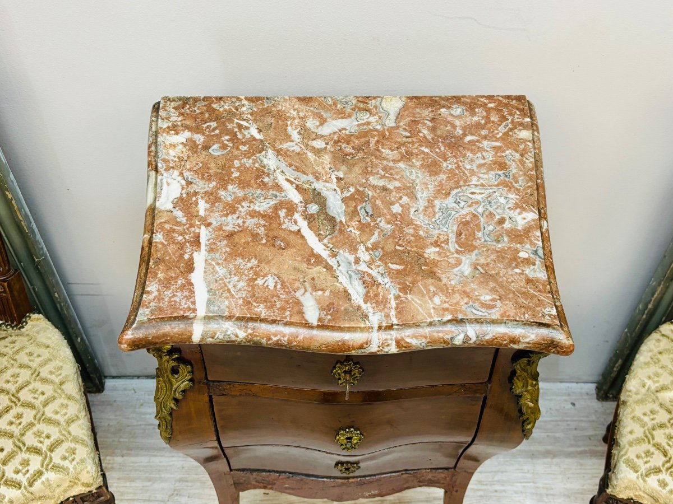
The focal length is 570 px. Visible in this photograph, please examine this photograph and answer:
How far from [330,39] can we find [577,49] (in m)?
0.44

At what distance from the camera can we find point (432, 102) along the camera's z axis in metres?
0.95

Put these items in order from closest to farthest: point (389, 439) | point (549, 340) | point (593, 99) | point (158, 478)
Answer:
point (549, 340) < point (389, 439) < point (593, 99) < point (158, 478)

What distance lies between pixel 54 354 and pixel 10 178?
36cm

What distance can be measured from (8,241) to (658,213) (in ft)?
4.57

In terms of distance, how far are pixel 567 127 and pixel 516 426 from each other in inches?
23.4

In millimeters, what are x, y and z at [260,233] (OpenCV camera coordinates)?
(-102, -25, 770)

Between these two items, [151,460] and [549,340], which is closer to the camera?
[549,340]

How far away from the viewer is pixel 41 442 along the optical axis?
3.09ft

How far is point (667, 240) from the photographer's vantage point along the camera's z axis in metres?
1.31

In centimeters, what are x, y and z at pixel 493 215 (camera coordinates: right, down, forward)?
(22, -5, 80)

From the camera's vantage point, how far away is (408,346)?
678 mm

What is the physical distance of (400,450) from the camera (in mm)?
965

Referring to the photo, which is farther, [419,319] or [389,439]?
[389,439]

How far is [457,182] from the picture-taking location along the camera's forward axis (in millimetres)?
839

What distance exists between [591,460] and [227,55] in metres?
1.27

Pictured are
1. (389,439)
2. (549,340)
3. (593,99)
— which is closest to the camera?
(549,340)

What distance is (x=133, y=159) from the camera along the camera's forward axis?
1170 millimetres

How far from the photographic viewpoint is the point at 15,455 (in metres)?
0.92

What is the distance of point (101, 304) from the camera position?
144 cm

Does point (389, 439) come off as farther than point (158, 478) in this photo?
No

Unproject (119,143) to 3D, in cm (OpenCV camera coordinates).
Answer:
(-43, -22, 114)

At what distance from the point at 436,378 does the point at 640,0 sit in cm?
72
